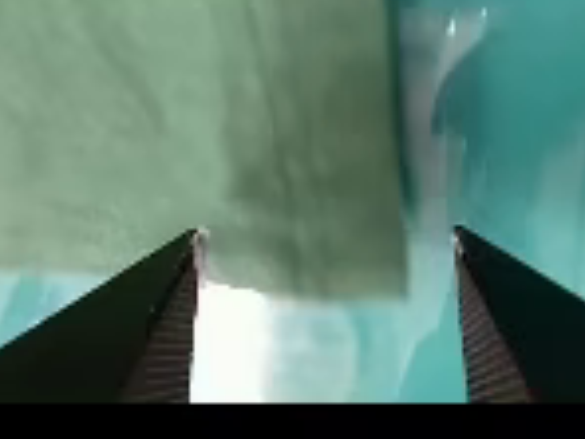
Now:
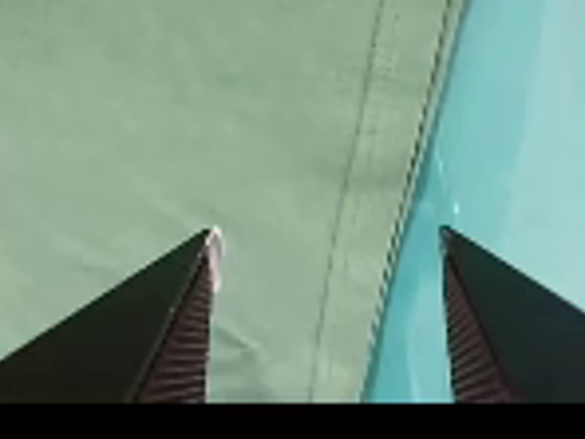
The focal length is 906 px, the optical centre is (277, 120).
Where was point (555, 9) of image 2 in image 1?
out of view
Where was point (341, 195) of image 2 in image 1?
[241, 45]
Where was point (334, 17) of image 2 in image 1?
out of view
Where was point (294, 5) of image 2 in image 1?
out of view
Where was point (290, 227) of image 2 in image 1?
[147, 124]
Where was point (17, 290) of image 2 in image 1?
out of view
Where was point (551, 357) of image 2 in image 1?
on the gripper
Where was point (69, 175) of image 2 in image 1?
out of view
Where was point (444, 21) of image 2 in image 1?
out of view
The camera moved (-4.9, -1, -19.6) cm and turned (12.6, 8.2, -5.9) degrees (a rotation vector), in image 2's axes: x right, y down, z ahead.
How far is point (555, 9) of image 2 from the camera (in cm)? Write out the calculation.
In image 1: out of view, so can't triangulate
Depth by eye: about 30.2 cm
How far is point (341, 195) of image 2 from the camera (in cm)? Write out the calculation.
In image 1: (241, 45)
Lens distortion: small
Corrected for the turn = (241, 45) rotated by (-12.6, -8.2, 5.9) degrees = (106, 235)
Parallax in x = 106 - 341 = -235 px
Pixels from centre = 106 - 277 = -171 px
Depth = (focal length * move right - pixels from centre * move ahead) / parallax = (906 * (-4.9) - (-171) * (-19.6)) / (-235) = (-4439.4 - 3351.6) / (-235) = -7791 / (-235) = 33.2 cm
